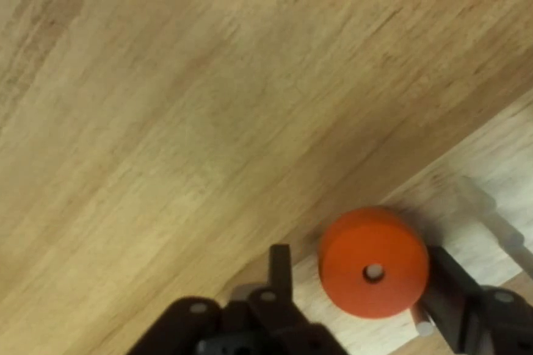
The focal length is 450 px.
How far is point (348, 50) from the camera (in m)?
0.159
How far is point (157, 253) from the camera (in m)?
0.194
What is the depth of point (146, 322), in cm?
20.5
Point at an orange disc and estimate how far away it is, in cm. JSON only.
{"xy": [372, 247], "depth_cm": 15.0}
